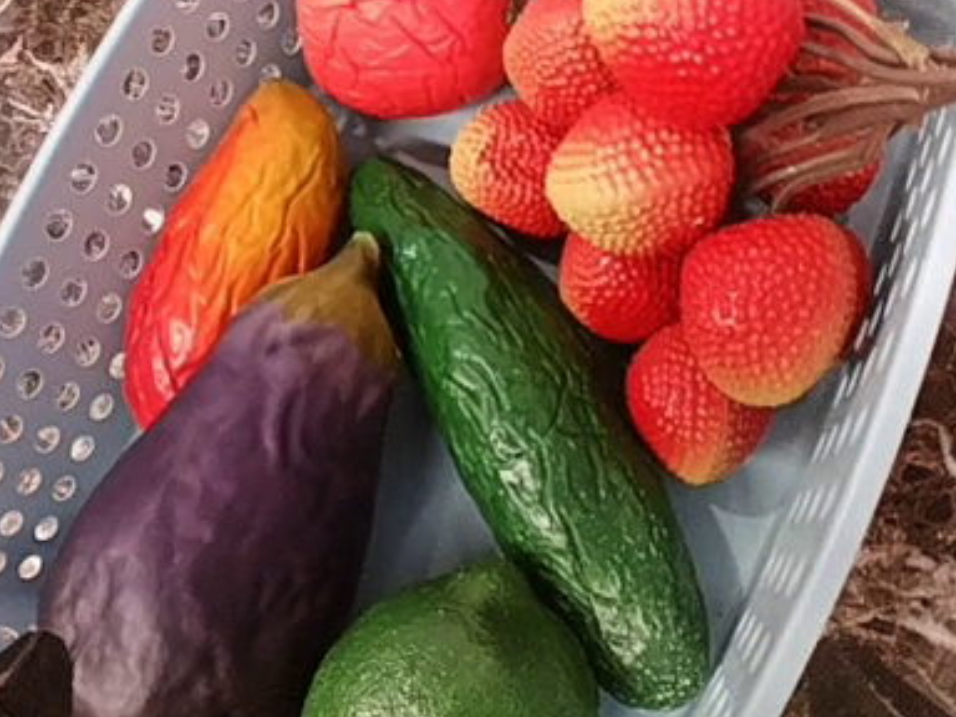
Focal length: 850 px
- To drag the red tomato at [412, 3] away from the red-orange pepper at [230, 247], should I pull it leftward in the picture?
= no
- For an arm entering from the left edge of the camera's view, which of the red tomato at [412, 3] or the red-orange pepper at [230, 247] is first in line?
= the red-orange pepper
